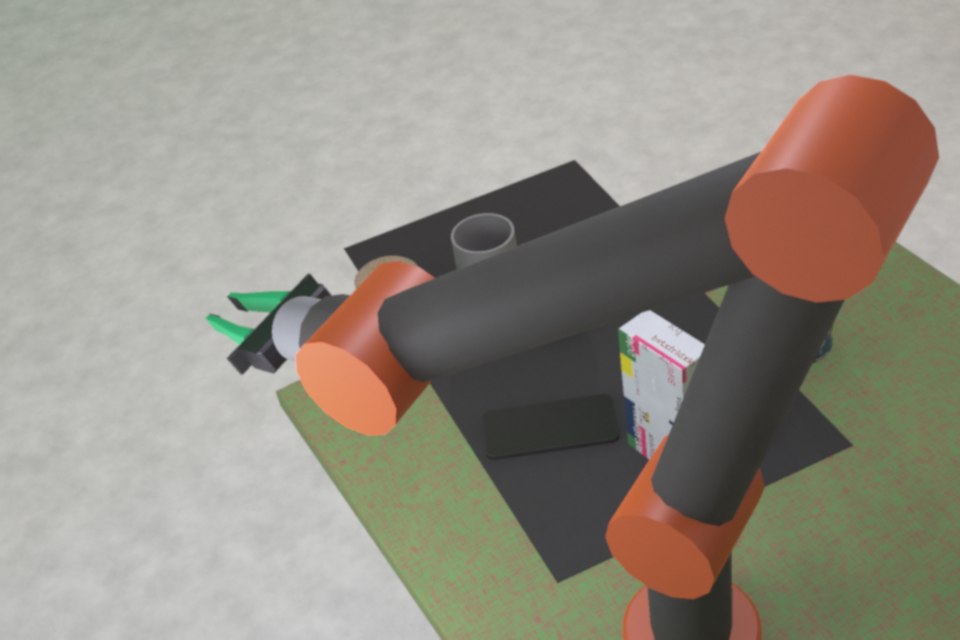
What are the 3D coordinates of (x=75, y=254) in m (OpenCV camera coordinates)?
(-0.947, -0.153, 3.049)

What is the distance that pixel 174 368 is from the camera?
2.70 meters

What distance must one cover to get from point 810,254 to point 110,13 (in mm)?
3581

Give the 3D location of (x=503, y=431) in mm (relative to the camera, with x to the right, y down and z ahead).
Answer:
(25, 121, 1408)

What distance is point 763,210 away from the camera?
29.51 inches

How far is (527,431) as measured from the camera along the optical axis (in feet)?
4.60

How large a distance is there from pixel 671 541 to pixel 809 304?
0.913 feet

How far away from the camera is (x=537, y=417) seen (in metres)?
1.42

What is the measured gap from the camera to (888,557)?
4.038ft

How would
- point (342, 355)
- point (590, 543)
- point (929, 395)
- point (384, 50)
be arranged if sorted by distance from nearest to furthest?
point (342, 355) → point (590, 543) → point (929, 395) → point (384, 50)

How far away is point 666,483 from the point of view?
100.1 cm

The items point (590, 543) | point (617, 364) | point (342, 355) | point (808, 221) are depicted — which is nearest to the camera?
point (808, 221)

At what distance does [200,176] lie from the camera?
126.89 inches

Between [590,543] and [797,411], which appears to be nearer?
[590,543]

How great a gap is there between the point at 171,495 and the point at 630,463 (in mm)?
1310

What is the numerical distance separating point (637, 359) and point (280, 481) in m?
1.29

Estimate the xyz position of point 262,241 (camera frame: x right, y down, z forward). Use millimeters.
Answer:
(-499, -180, 2986)

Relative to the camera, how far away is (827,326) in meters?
0.84

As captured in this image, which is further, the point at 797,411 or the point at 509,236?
the point at 509,236

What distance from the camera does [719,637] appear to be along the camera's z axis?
1128 millimetres

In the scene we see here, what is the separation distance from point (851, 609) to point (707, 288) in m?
0.50

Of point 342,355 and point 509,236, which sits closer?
point 342,355

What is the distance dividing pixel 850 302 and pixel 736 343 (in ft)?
2.27
